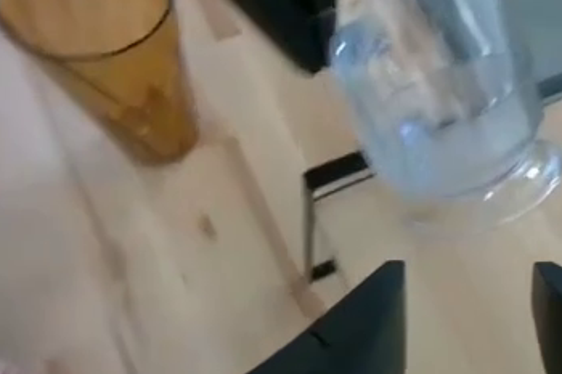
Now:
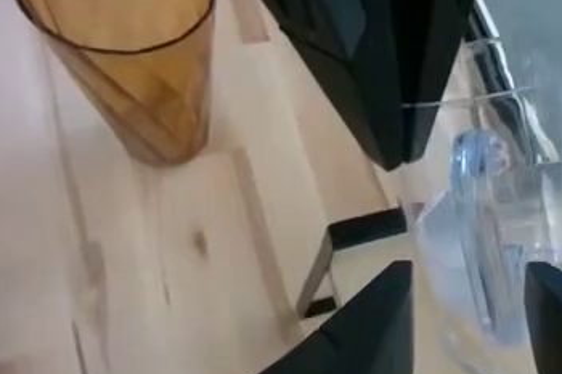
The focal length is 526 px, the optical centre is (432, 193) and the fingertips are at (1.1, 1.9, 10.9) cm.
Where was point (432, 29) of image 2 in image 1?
out of view
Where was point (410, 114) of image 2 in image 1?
[316, 26]
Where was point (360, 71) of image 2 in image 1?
out of view
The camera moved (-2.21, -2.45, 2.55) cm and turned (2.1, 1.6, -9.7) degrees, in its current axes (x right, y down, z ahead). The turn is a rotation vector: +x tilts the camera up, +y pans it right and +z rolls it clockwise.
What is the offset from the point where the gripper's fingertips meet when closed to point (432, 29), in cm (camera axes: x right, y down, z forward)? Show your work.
In image 1: out of view, so can't triangulate
Estimated depth ≈ 10.4 cm
Right of the camera = (x - centre x) × depth / focal length = (432 - 432) × 10.4 / 526 = 0.0 cm
Down from the camera = (y - centre y) × depth / focal length = (29 - 193) × 10.4 / 526 = -3.2 cm
From the fingertips = (right, down, depth) - fingertips = (0.0, -3.2, 10.4) - (1.1, 1.9, 10.9) = (-1.1, -5.1, -0.5) cm
Between the fingers? no
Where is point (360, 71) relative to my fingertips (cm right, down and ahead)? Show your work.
In image 1: out of view, so can't triangulate
Estimated depth ≈ 9.9 cm
Right of the camera = (x - centre x) × depth / focal length = (360 - 432) × 9.9 / 526 = -1.4 cm
Down from the camera = (y - centre y) × depth / focal length = (71 - 193) × 9.9 / 526 = -2.3 cm
From the fingertips = (right, down, depth) - fingertips = (-1.4, -2.3, 9.9) - (1.1, 1.9, 10.9) = (-2.5, -4.2, -1.0) cm
Between the fingers? no
